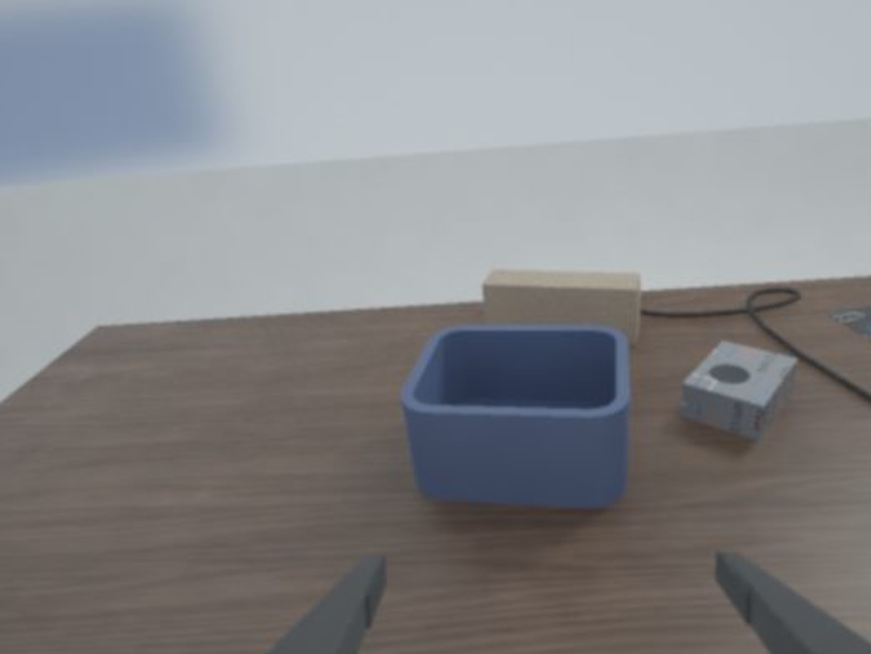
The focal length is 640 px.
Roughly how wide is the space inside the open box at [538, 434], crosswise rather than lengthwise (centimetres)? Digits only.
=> 11
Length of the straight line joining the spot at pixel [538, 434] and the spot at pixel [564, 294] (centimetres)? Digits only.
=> 23
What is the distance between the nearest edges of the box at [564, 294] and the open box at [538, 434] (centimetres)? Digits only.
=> 11
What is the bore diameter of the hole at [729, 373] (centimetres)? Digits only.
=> 3
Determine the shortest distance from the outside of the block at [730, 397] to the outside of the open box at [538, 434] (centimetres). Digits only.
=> 4
